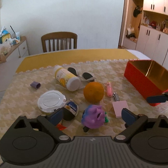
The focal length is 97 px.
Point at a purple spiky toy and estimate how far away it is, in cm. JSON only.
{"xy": [93, 117], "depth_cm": 17.2}
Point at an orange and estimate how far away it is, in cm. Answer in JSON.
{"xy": [93, 93], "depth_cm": 22.5}
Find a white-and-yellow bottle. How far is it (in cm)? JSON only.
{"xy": [66, 79], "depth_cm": 25.6}
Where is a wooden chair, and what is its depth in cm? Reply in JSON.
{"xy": [59, 41], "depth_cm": 103.3}
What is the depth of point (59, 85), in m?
0.29
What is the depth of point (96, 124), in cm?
17.2
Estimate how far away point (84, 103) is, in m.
0.25
